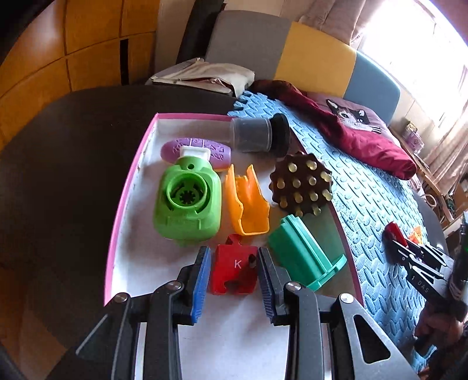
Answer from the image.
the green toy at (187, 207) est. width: 4.6cm
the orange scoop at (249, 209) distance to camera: 14.7cm
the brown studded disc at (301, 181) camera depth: 14.9cm
